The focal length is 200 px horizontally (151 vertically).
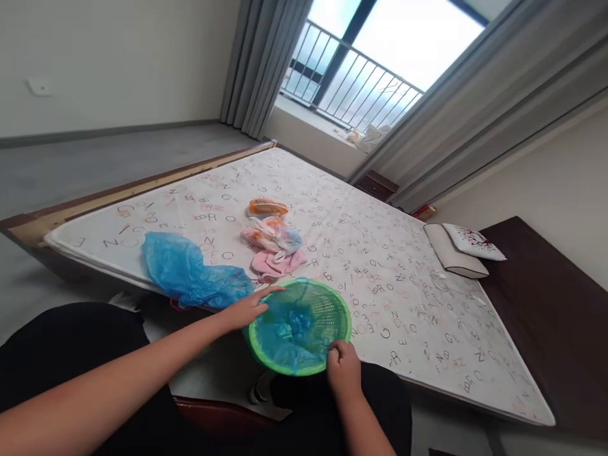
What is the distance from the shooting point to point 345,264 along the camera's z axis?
966 mm

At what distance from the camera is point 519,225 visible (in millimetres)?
1545

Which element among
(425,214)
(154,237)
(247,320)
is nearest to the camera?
(247,320)

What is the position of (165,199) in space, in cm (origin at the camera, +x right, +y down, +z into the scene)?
(-55.4, -15.1, 84.0)

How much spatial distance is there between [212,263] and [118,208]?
42.2 centimetres

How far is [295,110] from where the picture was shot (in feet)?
7.80

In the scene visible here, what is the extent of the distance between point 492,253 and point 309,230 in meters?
1.50

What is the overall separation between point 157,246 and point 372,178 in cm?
213.3

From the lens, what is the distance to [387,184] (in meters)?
2.29

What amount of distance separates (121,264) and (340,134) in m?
2.59

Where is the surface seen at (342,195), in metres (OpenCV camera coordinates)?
(0.302, -0.339, 1.506)

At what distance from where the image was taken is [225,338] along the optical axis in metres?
0.81

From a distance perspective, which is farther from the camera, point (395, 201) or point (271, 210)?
point (395, 201)

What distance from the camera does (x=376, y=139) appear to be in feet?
6.75

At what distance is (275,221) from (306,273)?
31.4 cm

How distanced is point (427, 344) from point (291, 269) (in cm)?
74.4

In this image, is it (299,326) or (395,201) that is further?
(395,201)

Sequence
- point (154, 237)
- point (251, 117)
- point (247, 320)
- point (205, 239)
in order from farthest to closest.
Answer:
point (251, 117)
point (205, 239)
point (154, 237)
point (247, 320)

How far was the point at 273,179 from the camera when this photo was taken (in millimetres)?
1263

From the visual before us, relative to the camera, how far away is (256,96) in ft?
6.38

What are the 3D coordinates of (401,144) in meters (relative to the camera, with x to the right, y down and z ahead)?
(1.006, -1.146, 1.955)

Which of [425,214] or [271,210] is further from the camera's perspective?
[425,214]

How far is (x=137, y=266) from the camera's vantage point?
0.63 m
